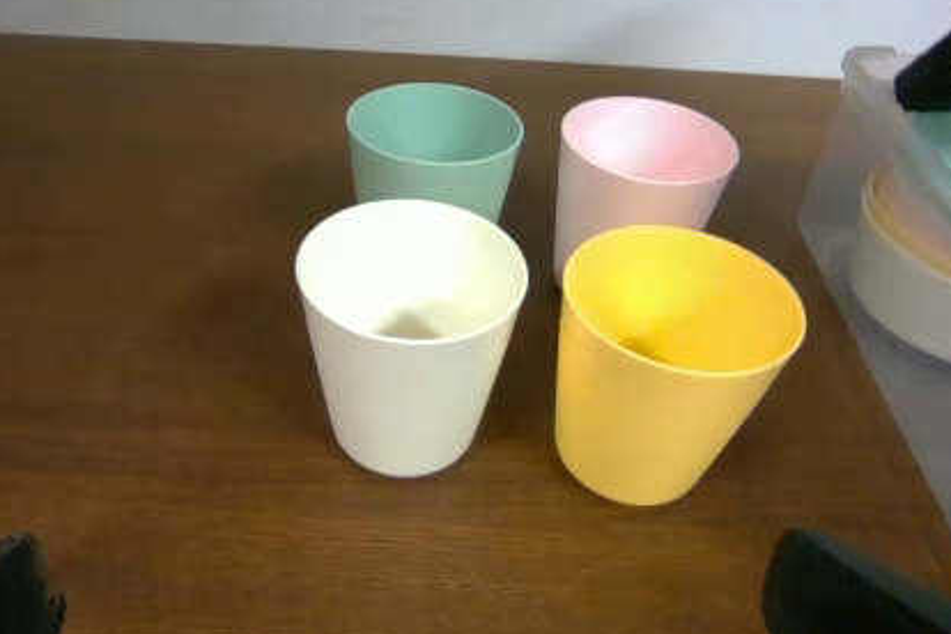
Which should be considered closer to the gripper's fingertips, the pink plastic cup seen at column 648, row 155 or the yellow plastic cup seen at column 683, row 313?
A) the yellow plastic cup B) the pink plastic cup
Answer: A
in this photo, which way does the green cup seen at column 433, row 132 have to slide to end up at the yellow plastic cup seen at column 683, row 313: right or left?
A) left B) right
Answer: B
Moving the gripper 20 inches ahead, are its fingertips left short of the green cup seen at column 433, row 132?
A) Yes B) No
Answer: B
